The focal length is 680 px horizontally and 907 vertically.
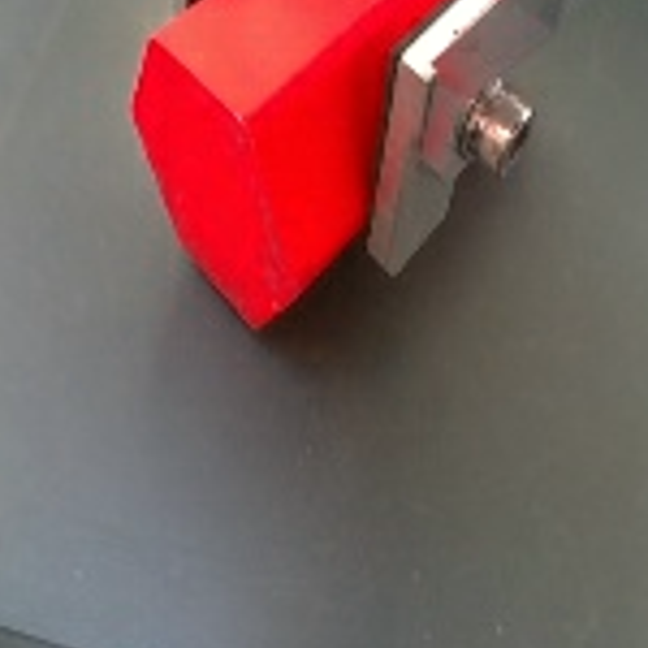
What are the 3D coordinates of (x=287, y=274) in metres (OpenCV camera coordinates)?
(-0.007, -0.007, 0.129)

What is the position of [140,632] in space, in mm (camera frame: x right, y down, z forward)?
(-33, 42, 123)

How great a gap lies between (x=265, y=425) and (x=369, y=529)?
2.6cm

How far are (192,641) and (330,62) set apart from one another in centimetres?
8.3

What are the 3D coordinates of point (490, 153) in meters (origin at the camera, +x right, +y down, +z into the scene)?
(0.027, -0.021, 0.111)

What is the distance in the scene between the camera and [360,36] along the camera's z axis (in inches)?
5.05

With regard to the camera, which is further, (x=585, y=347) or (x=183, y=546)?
(x=585, y=347)

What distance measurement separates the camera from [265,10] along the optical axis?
129mm

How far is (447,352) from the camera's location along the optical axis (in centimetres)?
15.3

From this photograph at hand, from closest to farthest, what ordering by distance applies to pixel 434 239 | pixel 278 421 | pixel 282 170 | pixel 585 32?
pixel 282 170, pixel 278 421, pixel 434 239, pixel 585 32

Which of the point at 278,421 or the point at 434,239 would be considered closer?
the point at 278,421

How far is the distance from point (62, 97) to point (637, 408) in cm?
15.3

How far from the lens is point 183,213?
0.471ft

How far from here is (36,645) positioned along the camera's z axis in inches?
4.51

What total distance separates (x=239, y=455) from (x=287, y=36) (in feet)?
0.21

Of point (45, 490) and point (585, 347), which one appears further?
point (585, 347)

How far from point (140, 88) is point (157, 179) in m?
0.02

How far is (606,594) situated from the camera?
5.23 inches

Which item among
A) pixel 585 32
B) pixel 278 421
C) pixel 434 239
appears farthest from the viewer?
pixel 585 32

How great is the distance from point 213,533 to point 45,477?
3.5 centimetres

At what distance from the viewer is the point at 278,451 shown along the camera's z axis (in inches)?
5.49

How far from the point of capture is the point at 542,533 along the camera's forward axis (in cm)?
13.7

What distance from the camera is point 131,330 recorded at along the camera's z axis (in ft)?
0.49
